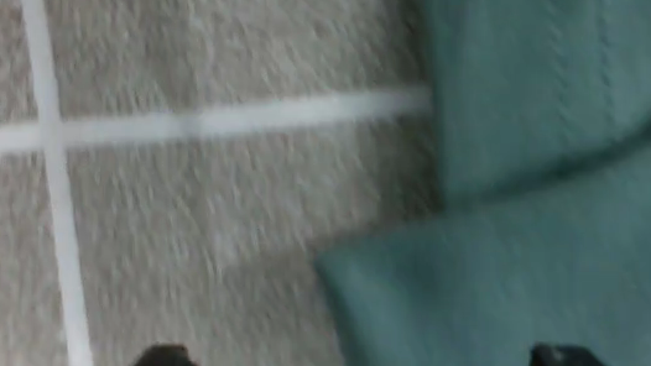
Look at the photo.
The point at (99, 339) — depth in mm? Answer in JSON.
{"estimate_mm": 139}
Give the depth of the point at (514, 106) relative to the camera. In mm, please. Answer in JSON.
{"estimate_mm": 138}
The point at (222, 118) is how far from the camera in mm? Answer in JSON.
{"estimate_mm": 136}
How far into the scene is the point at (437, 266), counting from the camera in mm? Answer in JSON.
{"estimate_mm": 140}
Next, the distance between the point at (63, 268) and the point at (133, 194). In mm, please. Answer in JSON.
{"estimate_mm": 12}
